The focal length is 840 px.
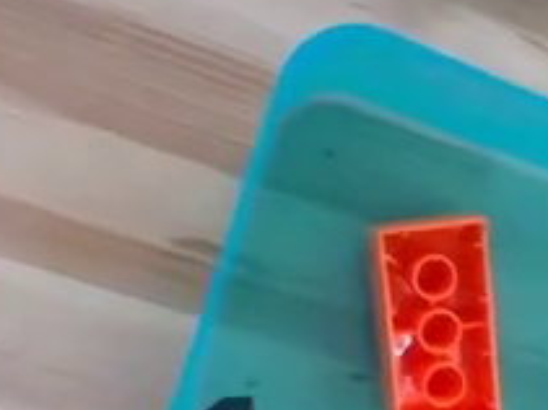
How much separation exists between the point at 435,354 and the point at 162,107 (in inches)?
4.31

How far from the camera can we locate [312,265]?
261 millimetres

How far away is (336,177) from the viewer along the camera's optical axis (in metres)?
0.261

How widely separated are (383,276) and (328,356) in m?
0.039

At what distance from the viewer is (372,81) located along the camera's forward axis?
0.801 ft

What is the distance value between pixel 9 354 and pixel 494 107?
0.517ft

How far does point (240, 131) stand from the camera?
0.258m

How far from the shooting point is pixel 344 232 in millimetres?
262

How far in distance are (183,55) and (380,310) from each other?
95 mm

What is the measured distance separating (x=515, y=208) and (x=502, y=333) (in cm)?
4.1

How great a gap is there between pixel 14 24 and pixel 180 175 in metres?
0.062

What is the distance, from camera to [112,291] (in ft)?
0.838

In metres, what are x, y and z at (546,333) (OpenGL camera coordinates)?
(0.091, -0.043, -0.271)

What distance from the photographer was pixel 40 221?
25.3 cm

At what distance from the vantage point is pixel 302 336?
26.2 centimetres

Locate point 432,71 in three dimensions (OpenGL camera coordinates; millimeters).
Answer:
(41, 34, -214)

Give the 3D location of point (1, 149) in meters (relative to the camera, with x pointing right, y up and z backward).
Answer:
(-0.077, 0.015, -0.251)

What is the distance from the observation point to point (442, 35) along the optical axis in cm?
26.3
